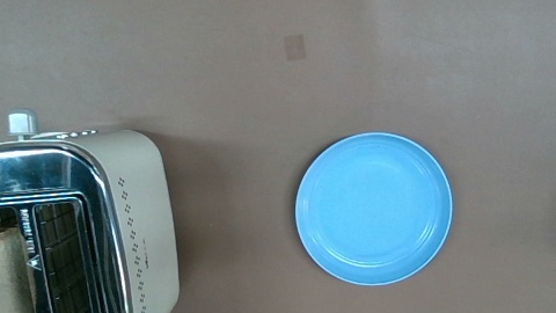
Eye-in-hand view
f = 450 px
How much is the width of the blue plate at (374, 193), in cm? about 19.8 centimeters
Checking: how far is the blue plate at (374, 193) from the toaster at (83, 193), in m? about 0.337 meters
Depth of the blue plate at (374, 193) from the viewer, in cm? about 57.7 centimeters
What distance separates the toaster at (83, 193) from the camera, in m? about 0.393 meters
